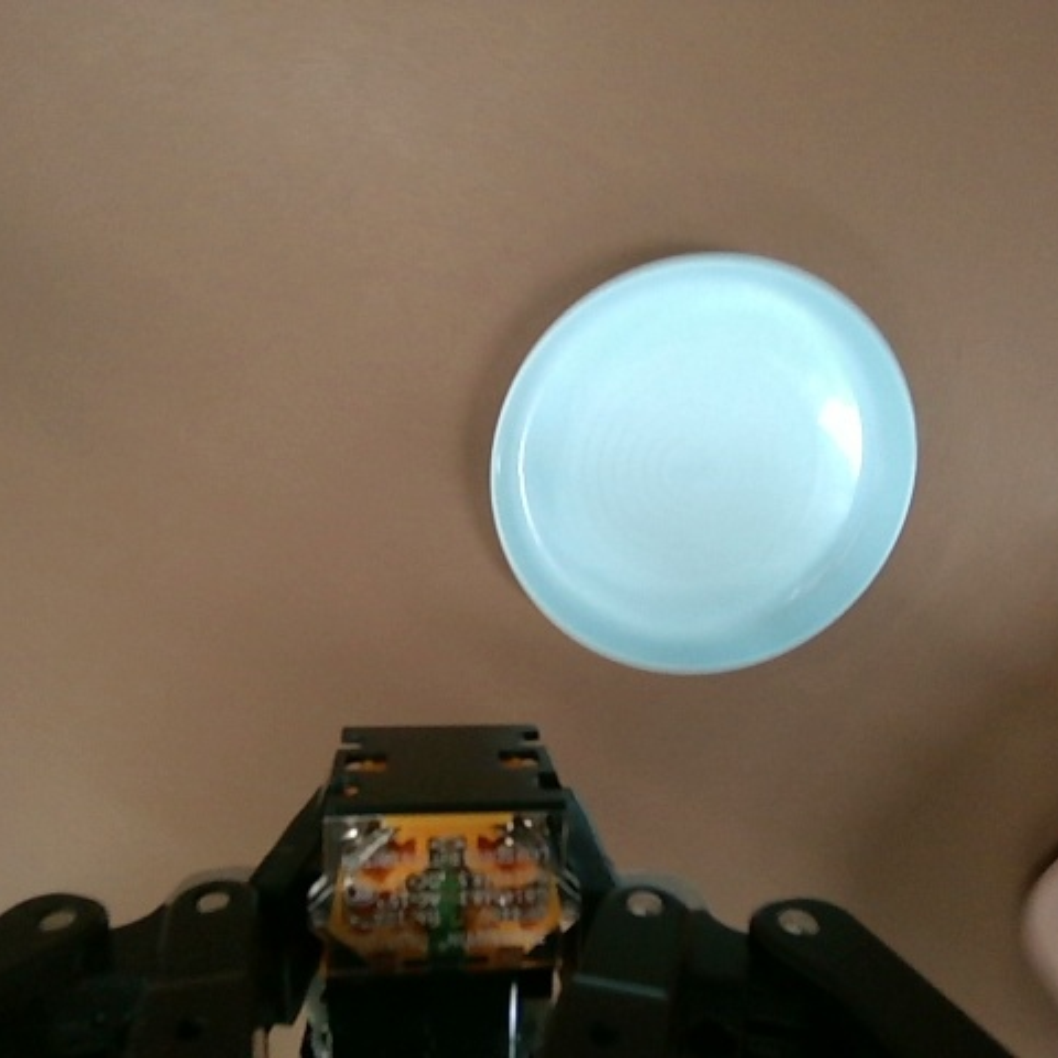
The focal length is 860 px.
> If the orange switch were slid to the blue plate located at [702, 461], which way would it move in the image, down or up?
up
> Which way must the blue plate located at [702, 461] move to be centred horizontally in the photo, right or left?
left
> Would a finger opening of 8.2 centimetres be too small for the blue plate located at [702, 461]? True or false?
true
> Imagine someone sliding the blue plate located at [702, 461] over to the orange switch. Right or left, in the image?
left
